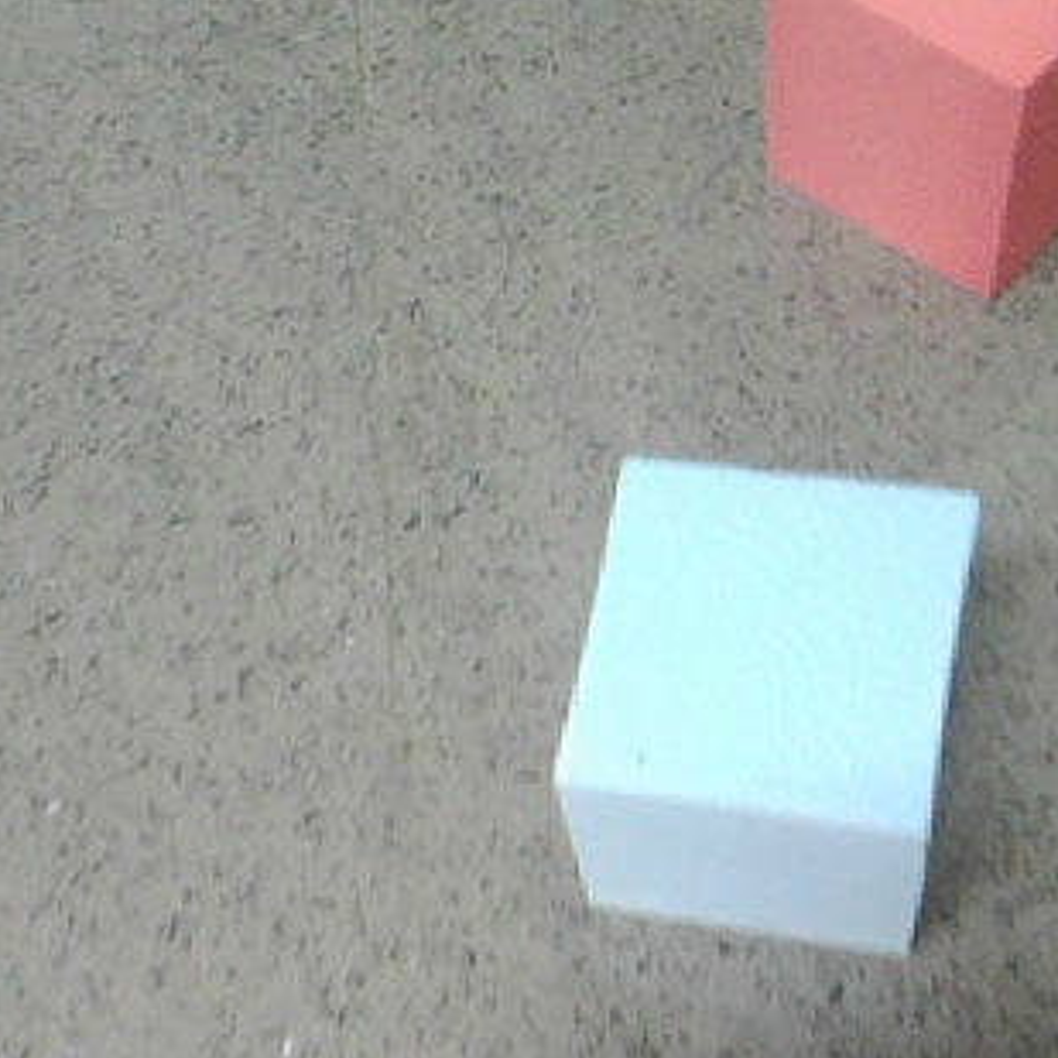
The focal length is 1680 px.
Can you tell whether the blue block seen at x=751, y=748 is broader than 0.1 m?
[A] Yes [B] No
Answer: B
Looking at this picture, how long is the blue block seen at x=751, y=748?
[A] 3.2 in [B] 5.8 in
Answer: A
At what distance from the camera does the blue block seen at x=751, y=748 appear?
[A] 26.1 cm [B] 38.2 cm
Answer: A
